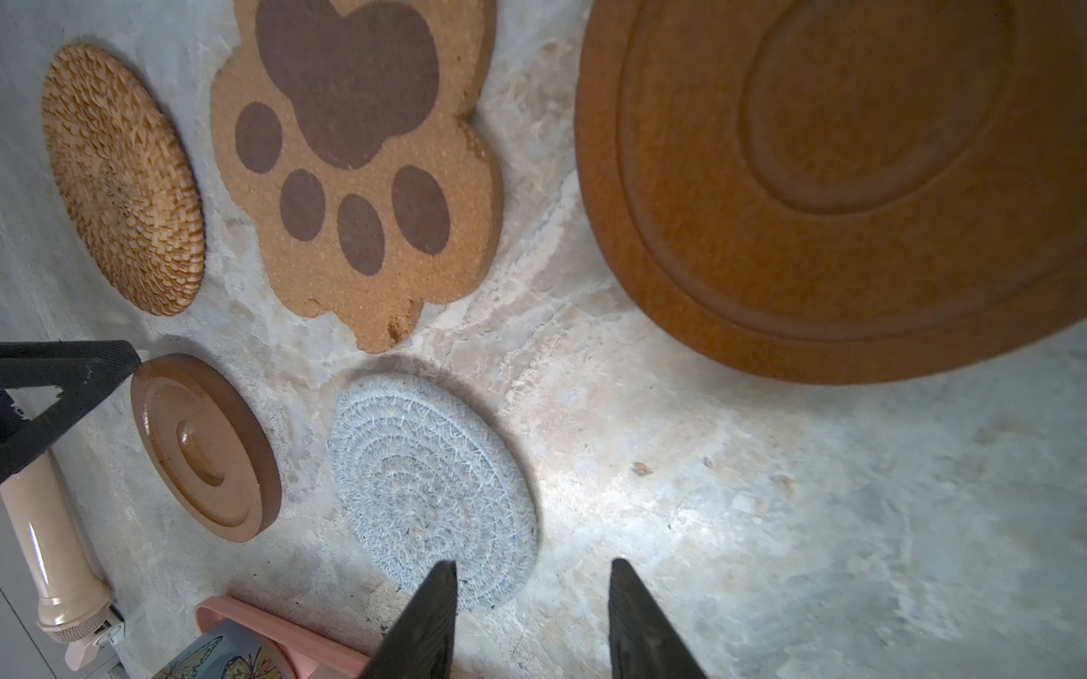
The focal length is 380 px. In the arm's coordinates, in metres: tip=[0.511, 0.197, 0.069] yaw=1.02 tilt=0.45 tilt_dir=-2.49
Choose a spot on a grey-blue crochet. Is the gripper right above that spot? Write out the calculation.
Grey-blue crochet: at (432, 491)
Where the gripper would land: (571, 481)
Offset right in the image: about -0.058 m
Offset up in the image: about -0.017 m
Image right, in the arm's axes = (cos(yaw), sin(yaw)) = (cos(1.02), sin(1.02)) = (0.523, 0.852)
Image up, in the arm's axes = (-sin(yaw), cos(yaw)) = (-0.852, 0.523)
Move = offset right * image right + offset up * image up = -0.058 * (0.523, 0.852) + (-0.017) * (-0.852, 0.523) = (-0.016, -0.058) m
Target = tip + move = (0.511, 0.197) + (-0.016, -0.058) = (0.495, 0.139) m
Distance to move = sqrt((-0.016)^2 + (-0.058)^2) = 0.060 m
Lined up (within 0.02 m)? 0.060 >= 0.02, so no
